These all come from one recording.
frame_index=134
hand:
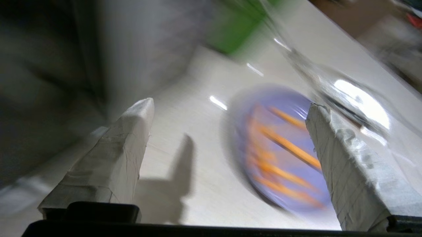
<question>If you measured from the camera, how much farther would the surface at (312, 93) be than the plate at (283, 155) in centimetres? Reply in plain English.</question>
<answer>The surface at (312, 93) sits 9.5 cm further back.</answer>
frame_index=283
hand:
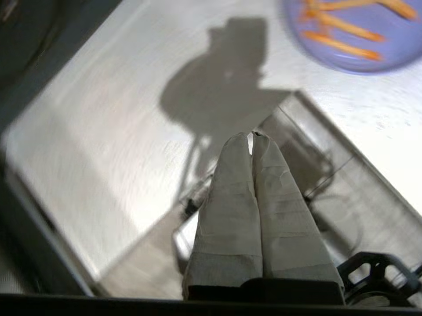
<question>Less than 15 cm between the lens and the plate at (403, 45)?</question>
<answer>No.</answer>
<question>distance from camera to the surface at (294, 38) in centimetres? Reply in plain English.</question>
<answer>It's roughly 33.4 cm from the lens.</answer>
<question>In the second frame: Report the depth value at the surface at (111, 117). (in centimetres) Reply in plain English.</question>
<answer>I'd say 39.4 cm.</answer>
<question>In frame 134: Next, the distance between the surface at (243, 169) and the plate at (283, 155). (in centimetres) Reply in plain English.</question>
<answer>7.1 cm or so.</answer>
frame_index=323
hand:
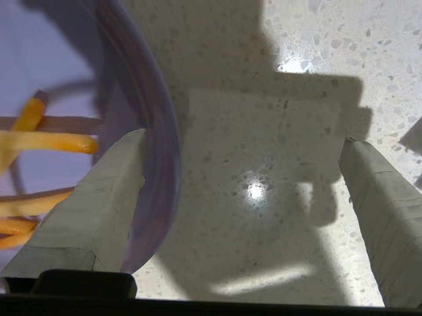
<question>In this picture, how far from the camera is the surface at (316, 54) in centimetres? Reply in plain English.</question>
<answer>Roughly 12.8 cm from the viewpoint.</answer>
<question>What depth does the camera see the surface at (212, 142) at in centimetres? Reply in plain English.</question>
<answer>Approximately 15.0 cm.</answer>
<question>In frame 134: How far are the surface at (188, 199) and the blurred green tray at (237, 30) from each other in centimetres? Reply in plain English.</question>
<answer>That's roughly 31.1 cm.</answer>
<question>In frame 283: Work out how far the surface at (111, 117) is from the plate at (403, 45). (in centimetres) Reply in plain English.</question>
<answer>It comes to 37.8 cm.</answer>
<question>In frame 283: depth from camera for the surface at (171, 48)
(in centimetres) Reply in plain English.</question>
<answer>Roughly 36.4 cm from the viewpoint.</answer>
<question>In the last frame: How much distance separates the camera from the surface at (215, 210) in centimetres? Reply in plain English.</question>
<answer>The camera is 16.8 cm from the surface at (215, 210).</answer>
